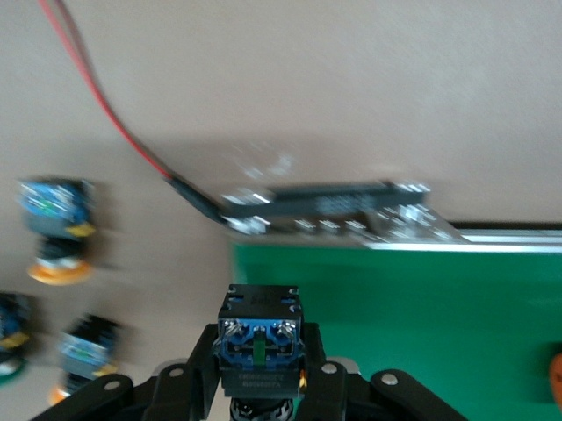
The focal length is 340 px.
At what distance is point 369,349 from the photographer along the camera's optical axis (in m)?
0.210

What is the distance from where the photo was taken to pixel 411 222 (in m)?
0.214

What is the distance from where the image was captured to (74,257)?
0.265m

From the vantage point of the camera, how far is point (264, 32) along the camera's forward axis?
223 millimetres

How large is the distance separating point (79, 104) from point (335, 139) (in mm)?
189

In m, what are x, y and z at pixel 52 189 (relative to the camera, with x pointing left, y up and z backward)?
(0.167, 0.018, -0.243)

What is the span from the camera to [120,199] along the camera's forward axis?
10.61 inches

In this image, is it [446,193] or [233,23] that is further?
[446,193]

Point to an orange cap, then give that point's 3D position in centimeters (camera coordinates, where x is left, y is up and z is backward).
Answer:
(60, 274), at (17.4, -4.6, -26.2)

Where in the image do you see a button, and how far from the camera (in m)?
[261, 338], 0.137 m

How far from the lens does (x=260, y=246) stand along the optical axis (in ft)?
0.647

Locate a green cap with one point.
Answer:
[9, 372]

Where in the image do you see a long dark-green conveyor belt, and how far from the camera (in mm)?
(421, 316), 200 mm

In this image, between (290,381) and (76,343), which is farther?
(76,343)

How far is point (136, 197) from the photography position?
26.8 cm

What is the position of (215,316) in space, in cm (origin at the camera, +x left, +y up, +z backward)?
(6.0, -8.9, -29.7)

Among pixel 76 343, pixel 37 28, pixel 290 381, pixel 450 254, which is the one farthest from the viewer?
pixel 76 343

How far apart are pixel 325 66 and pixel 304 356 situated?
182 millimetres

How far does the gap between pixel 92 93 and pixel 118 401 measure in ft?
0.723

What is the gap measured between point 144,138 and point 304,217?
5.46 inches

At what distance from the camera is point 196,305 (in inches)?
11.59
